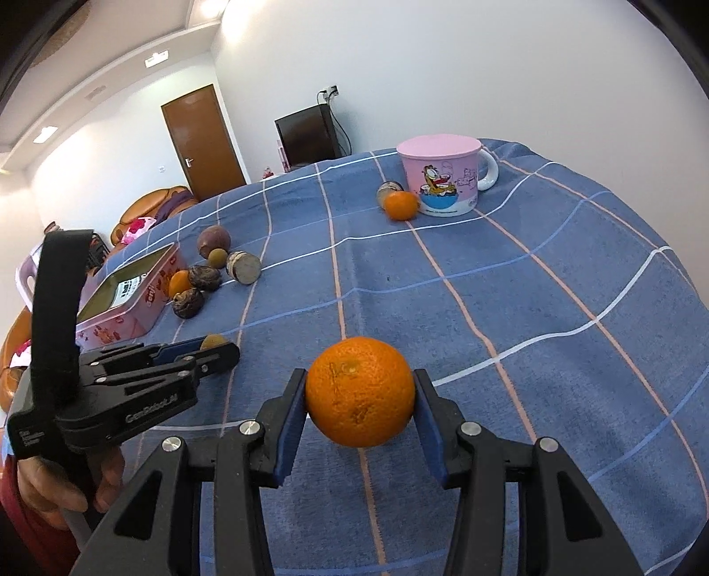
The spot at (526, 396) and the spot at (208, 183): distance?
1. 8204 millimetres
2. 4600 millimetres
3. 14632 millimetres
2
The spot at (309, 87) and the spot at (275, 461): distance?
1. 2093 millimetres
2. 8576 millimetres
3. 5360 millimetres
4. 3349 millimetres
1
The spot at (387, 297) and the spot at (179, 148): distance?
1. 4515 millimetres
2. 2089 millimetres
1
Which sits further from the lens, the spot at (179, 148) or the spot at (275, 461)?
1. the spot at (179, 148)
2. the spot at (275, 461)
1
What's the extra depth of the spot at (309, 87) beyond the spot at (326, 361)?
1. 820 millimetres
2. 2122 millimetres
3. 509 millimetres
4. 1319 millimetres
4
Report the depth value at the spot at (208, 183).
1. 3500 millimetres
2. 5844 millimetres
1
